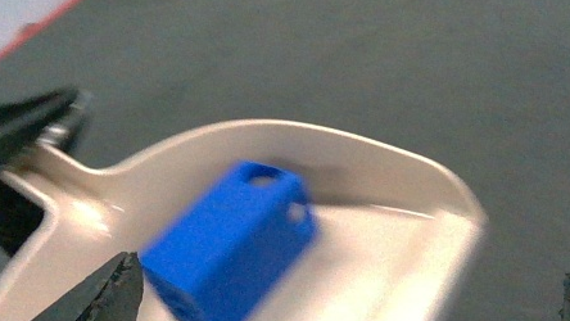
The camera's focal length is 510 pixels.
L/R offset to the tray at (384, 266) from the tips? Round it.
right by 3 centimeters

Robot self-check: advance 7 centimeters in gripper direction; still short of the tray at (384, 266)? Return a boolean.
true

